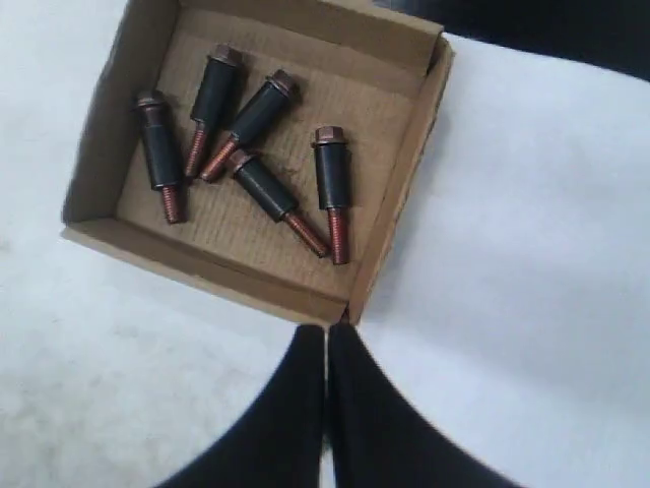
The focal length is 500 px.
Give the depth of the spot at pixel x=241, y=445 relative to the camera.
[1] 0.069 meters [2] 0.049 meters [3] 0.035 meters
1

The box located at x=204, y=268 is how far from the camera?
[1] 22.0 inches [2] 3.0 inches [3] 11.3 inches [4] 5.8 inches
3

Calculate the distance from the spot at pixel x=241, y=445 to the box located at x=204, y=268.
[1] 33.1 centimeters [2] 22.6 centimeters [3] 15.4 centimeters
2

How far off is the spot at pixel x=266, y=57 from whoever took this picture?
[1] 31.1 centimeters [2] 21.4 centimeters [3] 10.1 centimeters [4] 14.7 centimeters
1

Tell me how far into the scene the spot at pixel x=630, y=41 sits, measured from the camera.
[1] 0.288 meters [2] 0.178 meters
1

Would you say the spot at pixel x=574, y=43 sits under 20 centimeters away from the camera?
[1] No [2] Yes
1

